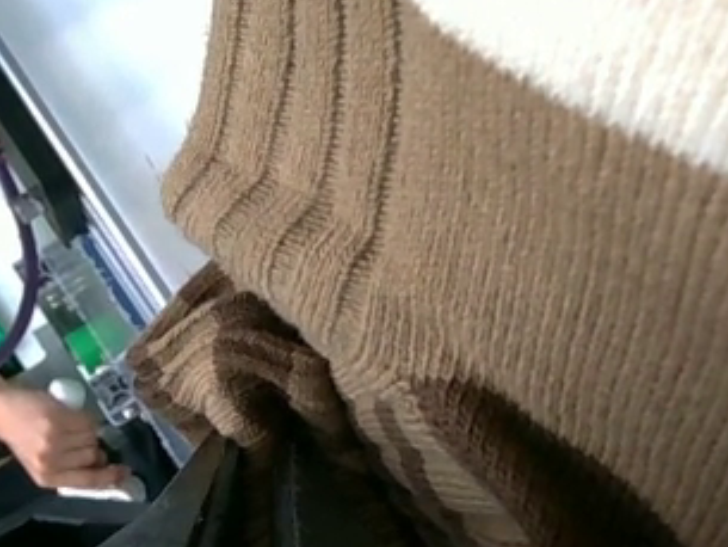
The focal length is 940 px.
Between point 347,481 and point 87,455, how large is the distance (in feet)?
3.021

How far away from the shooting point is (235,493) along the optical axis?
4.86 inches

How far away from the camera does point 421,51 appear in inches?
2.84

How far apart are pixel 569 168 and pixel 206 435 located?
83mm

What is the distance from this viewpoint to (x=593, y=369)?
0.071 m

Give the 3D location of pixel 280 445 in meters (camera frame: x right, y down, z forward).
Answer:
(-0.011, 0.023, 0.125)

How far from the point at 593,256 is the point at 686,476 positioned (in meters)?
0.018

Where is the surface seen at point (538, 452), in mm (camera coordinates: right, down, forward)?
(15, 16, 82)

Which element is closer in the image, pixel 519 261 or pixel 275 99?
pixel 519 261

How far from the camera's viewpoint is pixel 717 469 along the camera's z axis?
65mm

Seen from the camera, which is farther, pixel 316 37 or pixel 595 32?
pixel 316 37

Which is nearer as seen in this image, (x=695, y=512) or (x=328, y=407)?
(x=695, y=512)

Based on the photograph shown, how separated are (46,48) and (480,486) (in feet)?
0.582

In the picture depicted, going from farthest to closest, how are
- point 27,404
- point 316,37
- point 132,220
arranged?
1. point 27,404
2. point 132,220
3. point 316,37

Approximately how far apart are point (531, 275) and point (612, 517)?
24mm

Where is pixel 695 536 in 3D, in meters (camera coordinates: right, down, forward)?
(0.025, 0.020, 0.071)

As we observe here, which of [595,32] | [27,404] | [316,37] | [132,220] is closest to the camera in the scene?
[595,32]

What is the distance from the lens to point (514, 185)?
0.070 m

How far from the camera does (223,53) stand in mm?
97

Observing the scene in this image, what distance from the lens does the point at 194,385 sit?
129mm

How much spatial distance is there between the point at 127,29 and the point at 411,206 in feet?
0.306

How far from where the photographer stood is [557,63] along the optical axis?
6.0cm

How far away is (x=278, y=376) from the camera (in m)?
0.115
